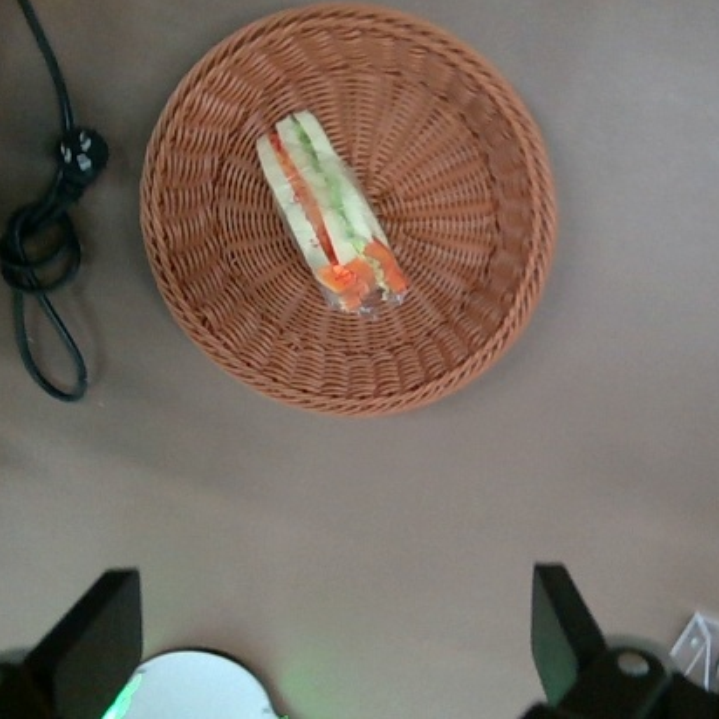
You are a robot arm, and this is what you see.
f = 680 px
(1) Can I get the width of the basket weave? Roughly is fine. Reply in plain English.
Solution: It's about 0.29 m across.
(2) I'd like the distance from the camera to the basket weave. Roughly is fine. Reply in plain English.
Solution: 0.50 m, roughly.
